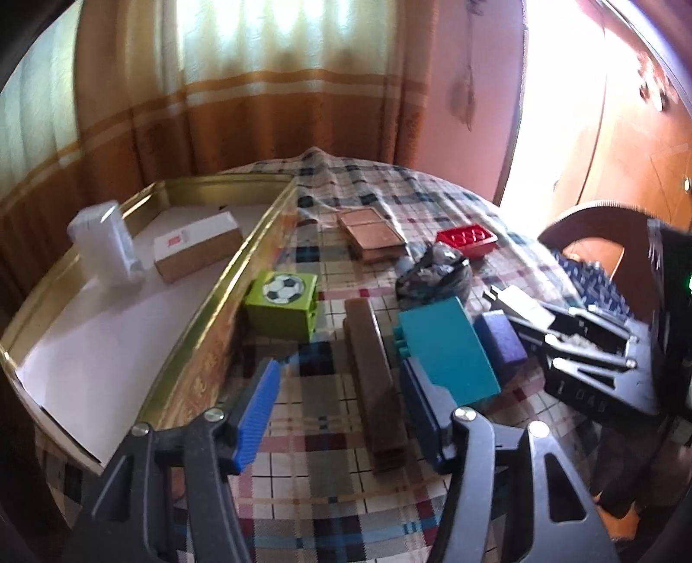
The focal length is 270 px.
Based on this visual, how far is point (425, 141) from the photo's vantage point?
727 mm

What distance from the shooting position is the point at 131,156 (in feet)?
1.556

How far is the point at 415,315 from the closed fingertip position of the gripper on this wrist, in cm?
5.1

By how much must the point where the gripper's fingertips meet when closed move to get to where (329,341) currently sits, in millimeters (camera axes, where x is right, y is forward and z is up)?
(-5, 39, 6)

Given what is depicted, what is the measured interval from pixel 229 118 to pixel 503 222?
651 millimetres

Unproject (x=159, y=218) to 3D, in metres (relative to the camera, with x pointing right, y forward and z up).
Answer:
(-0.225, 0.269, 0.099)

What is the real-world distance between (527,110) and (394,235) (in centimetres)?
114.7

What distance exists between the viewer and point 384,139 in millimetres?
592

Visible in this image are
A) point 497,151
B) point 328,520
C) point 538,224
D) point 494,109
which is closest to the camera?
point 328,520

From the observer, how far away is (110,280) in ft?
0.548

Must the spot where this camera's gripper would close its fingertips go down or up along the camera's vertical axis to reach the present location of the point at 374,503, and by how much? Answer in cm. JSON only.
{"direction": "down", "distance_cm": 6.2}

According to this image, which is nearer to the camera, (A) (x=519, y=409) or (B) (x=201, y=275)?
(A) (x=519, y=409)

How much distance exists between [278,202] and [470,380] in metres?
0.179

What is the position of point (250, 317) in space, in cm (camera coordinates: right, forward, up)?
(-5.5, 15.9, -1.3)

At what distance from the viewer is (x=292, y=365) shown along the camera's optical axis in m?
0.155

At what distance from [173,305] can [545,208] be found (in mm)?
1940

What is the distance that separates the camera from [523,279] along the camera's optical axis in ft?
0.690

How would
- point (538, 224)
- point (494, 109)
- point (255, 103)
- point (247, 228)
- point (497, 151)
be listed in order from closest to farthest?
point (247, 228)
point (255, 103)
point (494, 109)
point (497, 151)
point (538, 224)

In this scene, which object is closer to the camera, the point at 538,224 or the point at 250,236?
the point at 250,236

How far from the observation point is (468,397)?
0.106 meters

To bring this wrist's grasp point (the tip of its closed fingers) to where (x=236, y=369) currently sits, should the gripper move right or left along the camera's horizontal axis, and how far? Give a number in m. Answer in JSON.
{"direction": "left", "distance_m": 0.063}

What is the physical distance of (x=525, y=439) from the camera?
55 mm

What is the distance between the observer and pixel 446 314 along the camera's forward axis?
0.453 ft

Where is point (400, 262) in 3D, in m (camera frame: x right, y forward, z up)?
(0.055, 0.229, 0.030)

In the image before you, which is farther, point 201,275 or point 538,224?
point 538,224

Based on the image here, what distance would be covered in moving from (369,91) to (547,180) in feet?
4.372

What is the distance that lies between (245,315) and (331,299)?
0.066 metres
